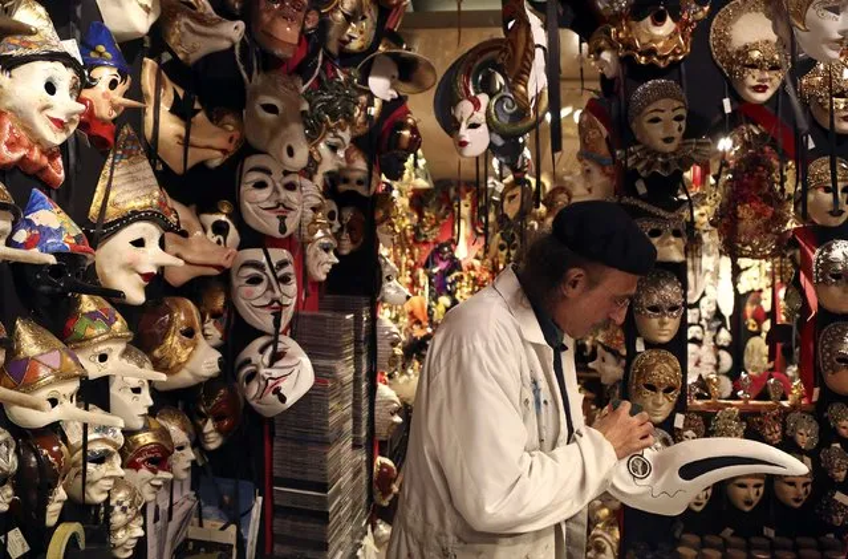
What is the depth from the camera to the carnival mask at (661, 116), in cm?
284.2
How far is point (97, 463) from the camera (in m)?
1.606
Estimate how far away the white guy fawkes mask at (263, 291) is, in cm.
255.7
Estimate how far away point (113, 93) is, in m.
1.642
